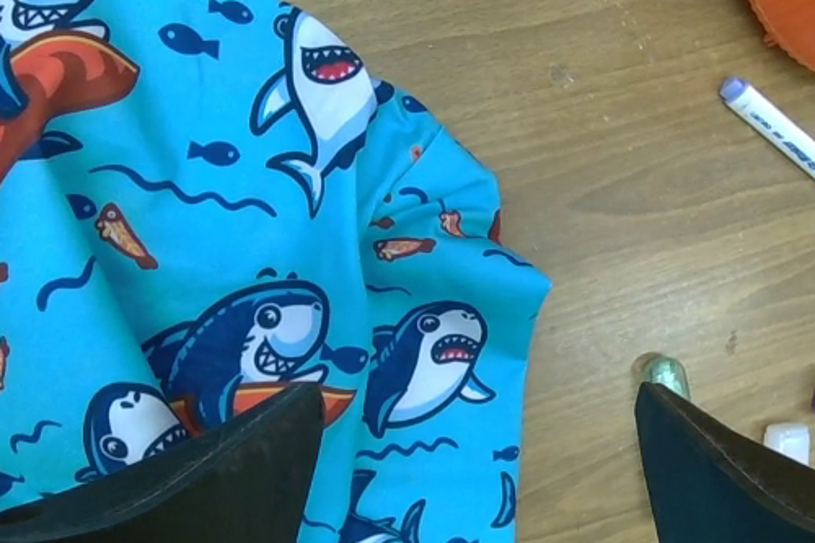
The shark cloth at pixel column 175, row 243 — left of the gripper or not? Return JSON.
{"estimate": true}
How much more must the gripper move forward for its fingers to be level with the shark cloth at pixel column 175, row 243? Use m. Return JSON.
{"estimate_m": 0.075}
